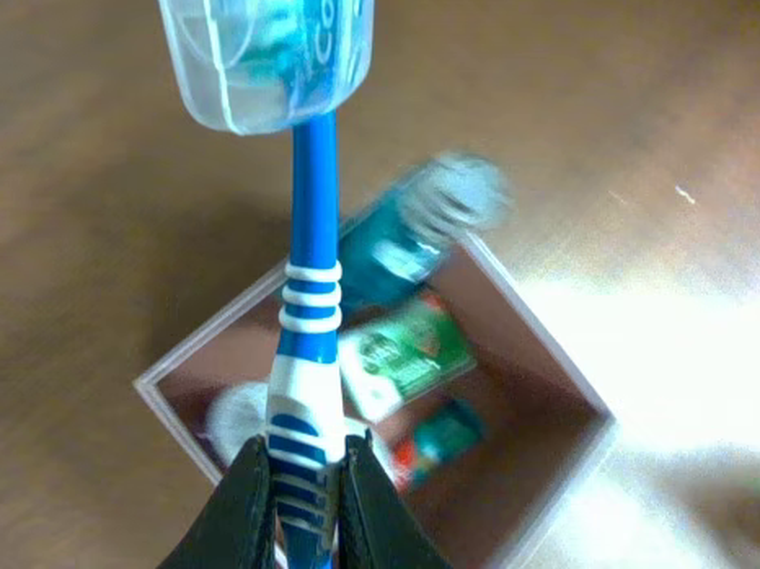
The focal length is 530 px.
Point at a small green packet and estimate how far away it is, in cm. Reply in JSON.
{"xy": [405, 354], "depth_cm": 34.1}
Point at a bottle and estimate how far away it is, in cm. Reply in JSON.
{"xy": [449, 199], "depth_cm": 20.6}
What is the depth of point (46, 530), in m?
0.297
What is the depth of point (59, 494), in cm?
30.2
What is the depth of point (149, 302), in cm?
33.9
